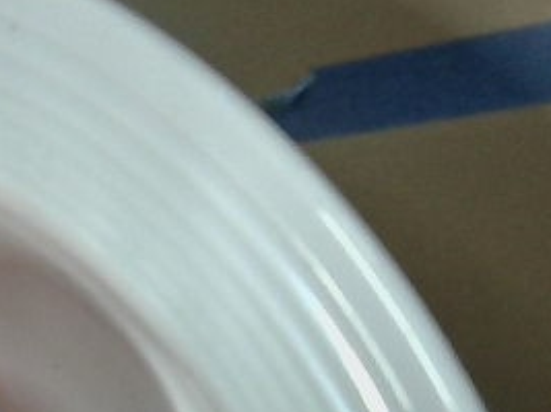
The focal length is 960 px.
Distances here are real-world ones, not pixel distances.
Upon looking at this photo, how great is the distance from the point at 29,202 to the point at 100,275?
1.4 centimetres

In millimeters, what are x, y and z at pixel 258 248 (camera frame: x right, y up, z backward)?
(-2, -5, -107)

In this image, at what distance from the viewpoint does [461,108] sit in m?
0.129

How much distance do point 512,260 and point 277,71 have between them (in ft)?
0.138

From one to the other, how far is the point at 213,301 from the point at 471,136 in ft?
0.137

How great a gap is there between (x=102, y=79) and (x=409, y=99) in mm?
42

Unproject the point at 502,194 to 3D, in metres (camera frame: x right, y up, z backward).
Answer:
(0.029, 0.001, -0.127)

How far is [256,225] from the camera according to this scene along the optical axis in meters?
0.106

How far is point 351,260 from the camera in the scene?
10.1 cm

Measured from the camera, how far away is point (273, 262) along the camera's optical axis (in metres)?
0.106

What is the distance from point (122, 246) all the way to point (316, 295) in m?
0.027

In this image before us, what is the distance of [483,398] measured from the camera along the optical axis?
5.09 inches

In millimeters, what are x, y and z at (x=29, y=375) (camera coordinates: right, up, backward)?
(-39, -27, -148)

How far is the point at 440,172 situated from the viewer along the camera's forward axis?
0.130 m

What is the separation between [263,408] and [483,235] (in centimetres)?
3.9

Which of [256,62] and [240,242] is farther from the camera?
[256,62]

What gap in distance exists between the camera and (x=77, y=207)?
0.120 metres

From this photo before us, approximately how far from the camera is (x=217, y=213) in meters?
0.109

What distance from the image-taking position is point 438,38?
0.424ft

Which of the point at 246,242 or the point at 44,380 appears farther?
the point at 44,380
